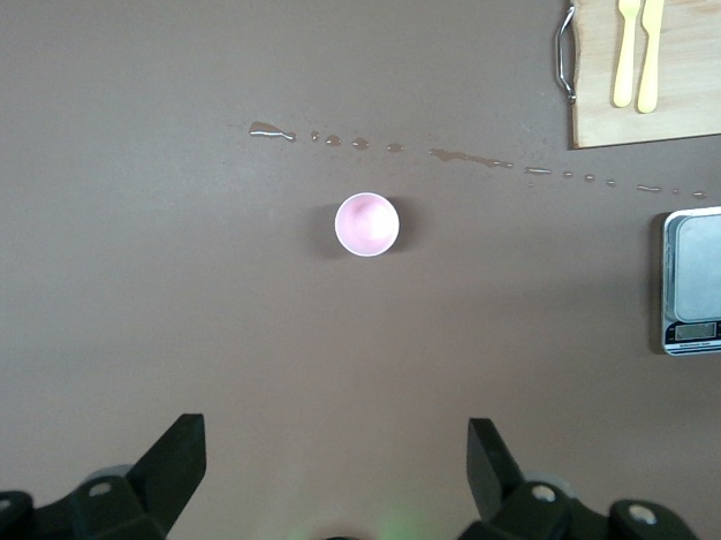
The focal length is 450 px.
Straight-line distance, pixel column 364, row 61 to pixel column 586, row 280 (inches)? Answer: 16.8 inches
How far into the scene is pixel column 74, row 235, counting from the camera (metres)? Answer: 0.633 metres
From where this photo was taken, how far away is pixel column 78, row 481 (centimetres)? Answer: 70.1 centimetres
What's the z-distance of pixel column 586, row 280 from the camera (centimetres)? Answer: 62.2 centimetres
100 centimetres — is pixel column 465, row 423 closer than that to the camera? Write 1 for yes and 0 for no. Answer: 1
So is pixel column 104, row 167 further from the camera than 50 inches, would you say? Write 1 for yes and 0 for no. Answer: 0
